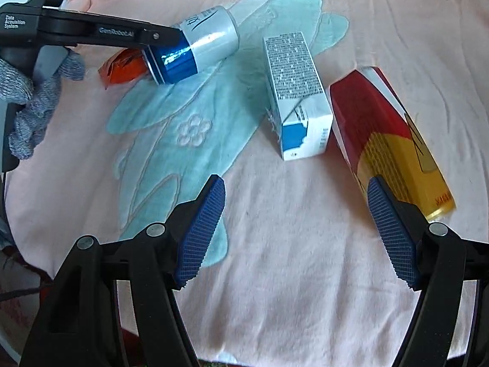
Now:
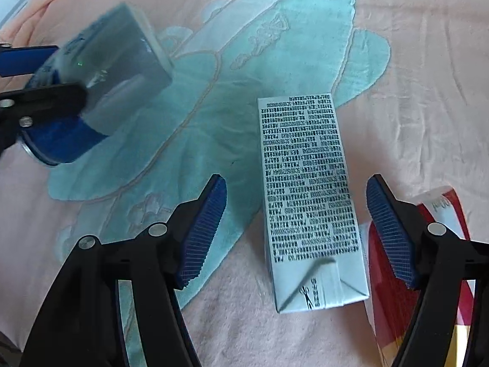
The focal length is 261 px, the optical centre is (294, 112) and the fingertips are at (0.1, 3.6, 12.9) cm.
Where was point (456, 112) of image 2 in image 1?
[399, 54]
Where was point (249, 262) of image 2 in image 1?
[263, 143]
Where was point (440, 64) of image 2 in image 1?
[386, 26]
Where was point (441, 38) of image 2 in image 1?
[384, 9]
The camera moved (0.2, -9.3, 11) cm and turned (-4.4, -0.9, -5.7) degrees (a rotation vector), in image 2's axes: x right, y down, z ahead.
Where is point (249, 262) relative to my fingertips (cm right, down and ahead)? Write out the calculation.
Same point in image 1: (263, 143)
Lens distortion: too large to triangulate
Depth by eye ≈ 15.3 cm
Right of the camera ≈ -3.0 cm
Down from the camera ≈ 10.1 cm
From the fingertips = (right, down, depth) - fingertips = (-3.0, 10.1, 15.3) - (0.1, 3.6, 12.9) = (-3.1, 6.5, 2.4) cm
Would closing now pinch that exact spot? no
